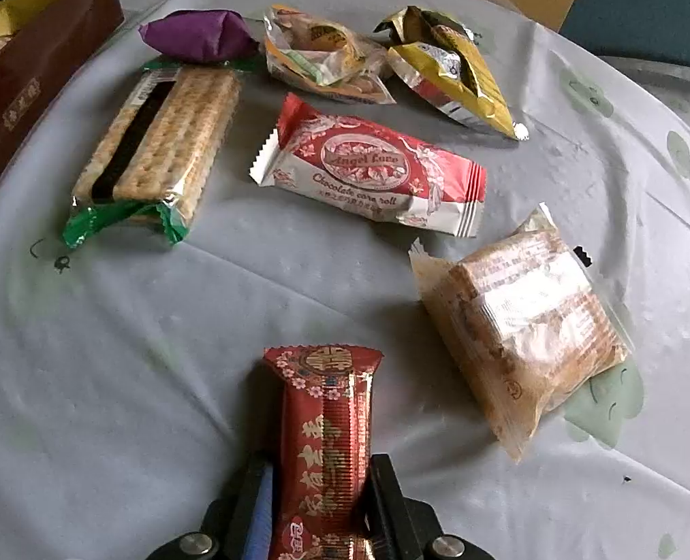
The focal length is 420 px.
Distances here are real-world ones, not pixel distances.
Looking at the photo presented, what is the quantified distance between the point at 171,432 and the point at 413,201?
0.387 ft

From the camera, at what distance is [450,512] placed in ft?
0.369

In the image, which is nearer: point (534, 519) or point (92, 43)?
point (534, 519)

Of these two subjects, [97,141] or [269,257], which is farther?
[97,141]

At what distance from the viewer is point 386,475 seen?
10.0cm

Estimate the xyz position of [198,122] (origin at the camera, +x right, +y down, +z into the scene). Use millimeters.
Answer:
(-57, -66, 155)

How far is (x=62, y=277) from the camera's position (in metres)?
0.135

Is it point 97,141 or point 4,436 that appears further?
point 97,141

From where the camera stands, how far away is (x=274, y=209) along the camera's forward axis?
0.523 feet

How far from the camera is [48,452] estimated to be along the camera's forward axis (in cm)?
10.4

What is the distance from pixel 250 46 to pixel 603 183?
195mm

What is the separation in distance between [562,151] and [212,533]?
239 millimetres

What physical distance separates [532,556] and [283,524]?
0.281 ft

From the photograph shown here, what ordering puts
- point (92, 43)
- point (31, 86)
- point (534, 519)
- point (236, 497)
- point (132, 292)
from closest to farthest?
point (236, 497) → point (534, 519) → point (132, 292) → point (31, 86) → point (92, 43)

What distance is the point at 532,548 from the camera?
10.8 cm

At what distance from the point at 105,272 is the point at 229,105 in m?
0.091

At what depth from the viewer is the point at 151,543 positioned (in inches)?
3.78

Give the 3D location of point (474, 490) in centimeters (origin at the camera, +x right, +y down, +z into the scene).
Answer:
(4.3, 6.5, 11.7)

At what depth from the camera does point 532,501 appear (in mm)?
117

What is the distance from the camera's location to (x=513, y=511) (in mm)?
114

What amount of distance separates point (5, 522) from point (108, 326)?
0.081 metres

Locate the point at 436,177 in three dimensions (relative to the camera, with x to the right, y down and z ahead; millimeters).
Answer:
(36, -42, 162)

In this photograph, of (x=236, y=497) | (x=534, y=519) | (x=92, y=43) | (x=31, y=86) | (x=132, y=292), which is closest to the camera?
(x=236, y=497)
